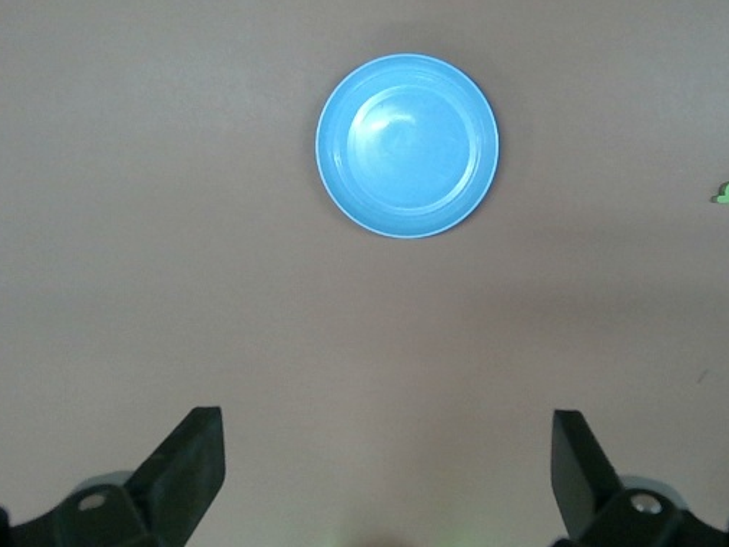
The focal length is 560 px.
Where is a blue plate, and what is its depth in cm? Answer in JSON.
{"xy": [407, 146], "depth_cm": 62.9}
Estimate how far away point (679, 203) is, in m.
0.64
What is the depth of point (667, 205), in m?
0.64
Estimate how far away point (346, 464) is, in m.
0.69
